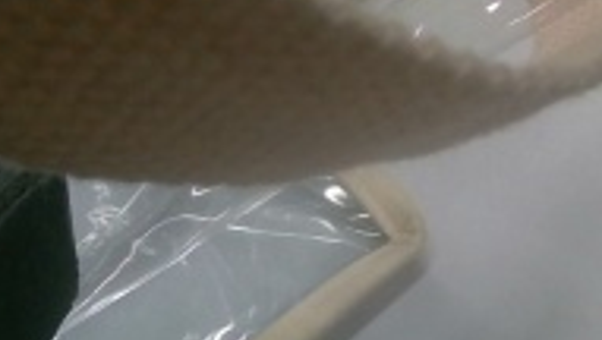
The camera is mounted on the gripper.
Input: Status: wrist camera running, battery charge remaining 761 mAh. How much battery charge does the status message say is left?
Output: 761 mAh
Input: distance from camera to pixel (405, 221)?
Output: about 18.0 cm
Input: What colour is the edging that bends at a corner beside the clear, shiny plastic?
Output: Beige or cream
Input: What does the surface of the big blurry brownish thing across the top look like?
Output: It has a bumpy, woven-looking or knitted-looking texture.
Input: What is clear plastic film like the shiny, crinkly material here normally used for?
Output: Wrapping or covering things
